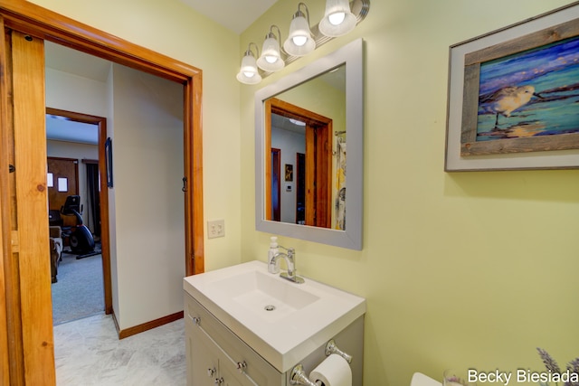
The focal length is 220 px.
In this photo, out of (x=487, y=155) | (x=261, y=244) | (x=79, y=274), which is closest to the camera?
(x=487, y=155)

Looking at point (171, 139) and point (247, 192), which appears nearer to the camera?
point (247, 192)

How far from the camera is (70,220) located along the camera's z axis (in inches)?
201

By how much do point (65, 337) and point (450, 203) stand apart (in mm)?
3052

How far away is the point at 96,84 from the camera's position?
2.33 metres

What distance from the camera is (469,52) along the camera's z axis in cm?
70

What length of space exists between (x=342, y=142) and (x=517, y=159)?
58 cm

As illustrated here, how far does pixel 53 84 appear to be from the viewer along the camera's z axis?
6.90 feet

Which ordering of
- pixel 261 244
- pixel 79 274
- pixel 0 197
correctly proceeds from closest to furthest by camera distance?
pixel 0 197 → pixel 261 244 → pixel 79 274

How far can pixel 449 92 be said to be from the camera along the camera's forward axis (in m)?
0.74

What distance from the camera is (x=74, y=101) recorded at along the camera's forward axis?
2.20 m

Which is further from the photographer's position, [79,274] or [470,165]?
[79,274]

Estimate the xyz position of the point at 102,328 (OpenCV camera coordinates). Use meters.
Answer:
(-1.78, 1.29, 2.12)

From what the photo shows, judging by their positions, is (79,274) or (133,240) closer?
(133,240)

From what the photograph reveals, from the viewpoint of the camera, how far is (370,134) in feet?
3.08

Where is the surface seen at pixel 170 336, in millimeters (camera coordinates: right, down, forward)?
(-1086, 1314, 2033)

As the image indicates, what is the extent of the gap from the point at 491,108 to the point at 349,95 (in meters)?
0.50

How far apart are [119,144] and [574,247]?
2710mm

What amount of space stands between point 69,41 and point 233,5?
86 centimetres

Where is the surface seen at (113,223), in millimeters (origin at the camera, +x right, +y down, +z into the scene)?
(-1638, 286, 2072)

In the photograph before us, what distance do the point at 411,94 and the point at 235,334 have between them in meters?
1.12

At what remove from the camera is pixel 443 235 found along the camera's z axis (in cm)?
77

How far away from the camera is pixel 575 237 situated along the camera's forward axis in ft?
1.89
